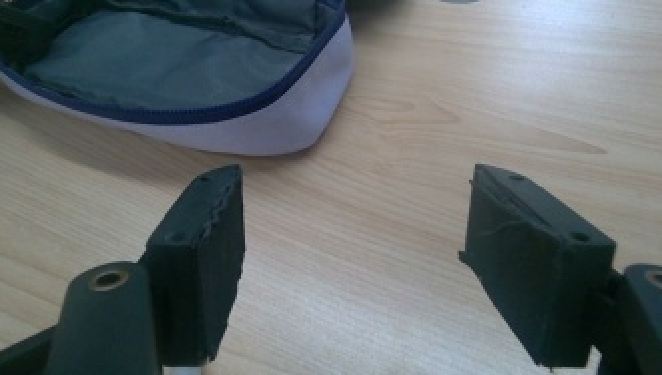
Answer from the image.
I'd like the distance from the camera to pixel x=521, y=64. In cm, please. 25.7 centimeters
How far off is pixel x=280, y=242 from whoever took this picture, in cm? 19.8 centimeters
What is the distance between pixel x=280, y=242 and pixel x=405, y=38, measured point to point, in cm? 16.1 centimeters
Is pixel x=214, y=210 at a shallower depth than pixel x=405, y=38? Return a boolean. True
Looking at this photo, what's the depth of pixel x=64, y=116, in cm? 25.5 centimeters
Find which of pixel x=359, y=284 and pixel x=70, y=204 lies farther from the camera. Pixel x=70, y=204
How far does pixel x=359, y=284 sit from pixel x=70, y=204, in cm? 15.2 centimeters
Length of the straight line joining pixel x=521, y=64 and pixel x=64, y=116, in cm? 27.6 centimeters
